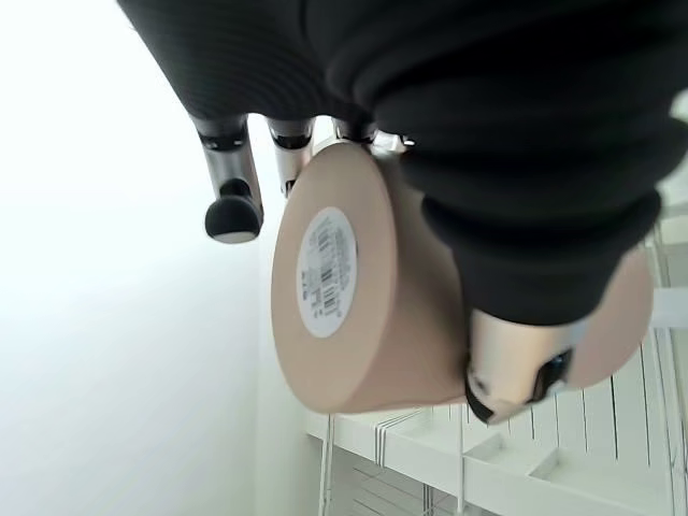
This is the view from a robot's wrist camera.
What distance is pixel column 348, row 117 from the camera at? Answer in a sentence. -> In this image, the depth of pixel column 348, row 117 is roughly 0.102 meters.
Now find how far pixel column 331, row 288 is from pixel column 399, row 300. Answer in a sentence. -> The actual distance between pixel column 399, row 300 and pixel column 331, row 288 is close to 0.026 meters.
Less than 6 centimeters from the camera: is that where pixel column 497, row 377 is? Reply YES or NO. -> NO
